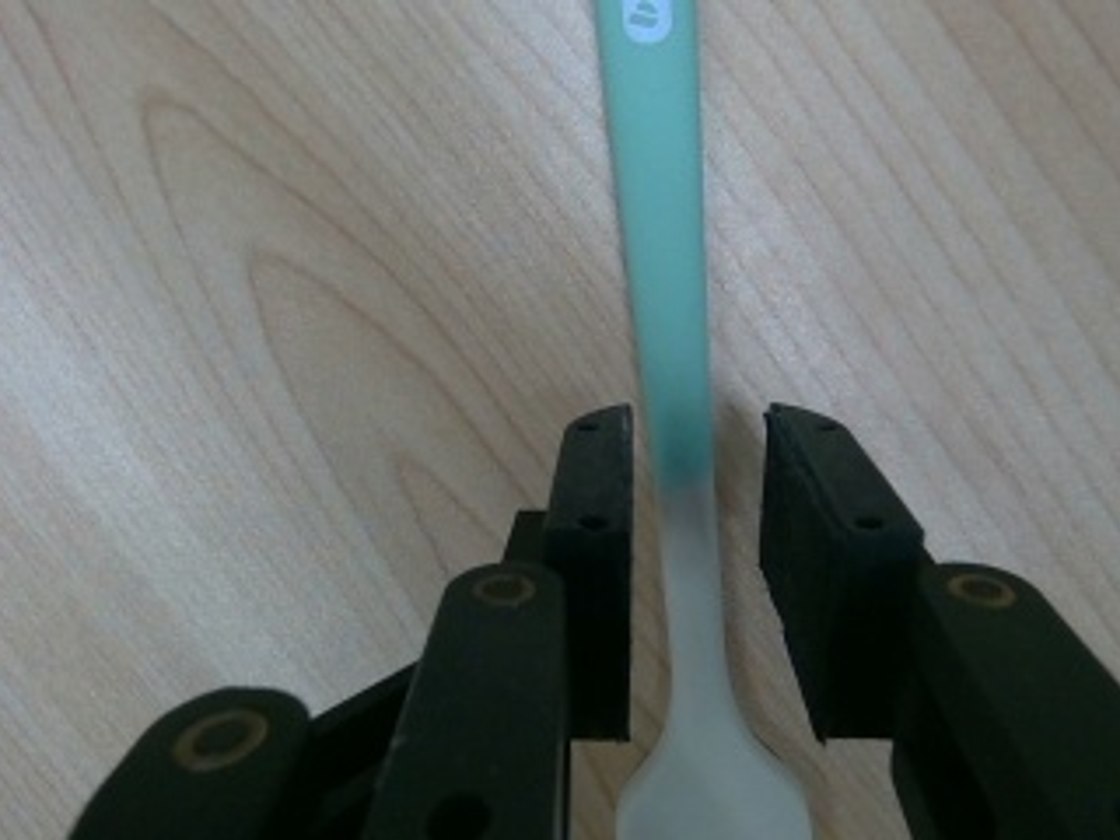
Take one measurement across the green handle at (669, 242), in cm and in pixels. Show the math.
True size: about 1.2 cm
Opposite edges: (623, 245), (700, 241)
Size in pixels = sqrt((700 - 623)^2 + (245 - 241)^2) = 77 px
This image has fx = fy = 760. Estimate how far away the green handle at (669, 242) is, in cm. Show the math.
Depth = focal length * true size / size in pixels = 760 * 1.2 / 77 = 11.8 cm
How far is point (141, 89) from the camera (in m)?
0.118
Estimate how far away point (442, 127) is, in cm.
11.9
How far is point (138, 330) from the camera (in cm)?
12.2
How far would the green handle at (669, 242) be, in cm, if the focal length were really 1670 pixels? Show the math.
Depth = focal length * true size / size in pixels = 1670 * 1.2 / 77 = 26.0 cm
